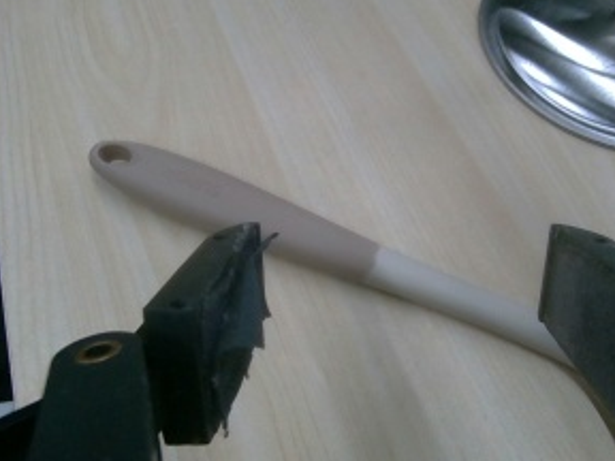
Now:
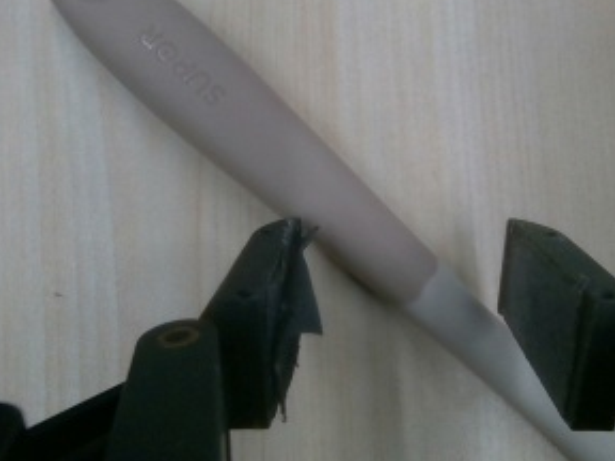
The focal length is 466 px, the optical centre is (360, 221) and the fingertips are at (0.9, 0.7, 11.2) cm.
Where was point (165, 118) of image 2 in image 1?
[187, 219]
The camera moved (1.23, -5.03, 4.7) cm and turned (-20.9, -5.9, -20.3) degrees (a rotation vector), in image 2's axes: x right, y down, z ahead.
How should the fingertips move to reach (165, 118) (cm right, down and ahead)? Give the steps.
Same point in image 1: (187, 219)
Lens distortion: small
Without the rotation = (187, 219) rotated by (20.9, 5.9, 20.3) degrees = (269, -10)
Shift in y = -10 − 118 = -128 px
Pixels from centre = -10 − 221 = -231 px
Depth = (focal length × move down − pixels from centre × move ahead) / shift = (466 × (-5.03) − (-231) × 4.7) / (-128) = (-2343.98 − (-1085.7)) / (-128) = -1258.28 / (-128) = 9.8 cm
Right of the camera = (x − centre x) × depth / focal length = (165 − 360) × 9.8 / 466 = -4.1 cm
Down from the camera = (y − centre y) × depth / focal length = (118 − 221) × 9.8 / 466 = -2.2 cm
Offset = (right, down, depth) − fingertips = (-4.1, -2.2, 9.8) − (0.9, 0.7, 11.2) = (-5.0, -2.9, -1.4) cm
Between the fingers? no
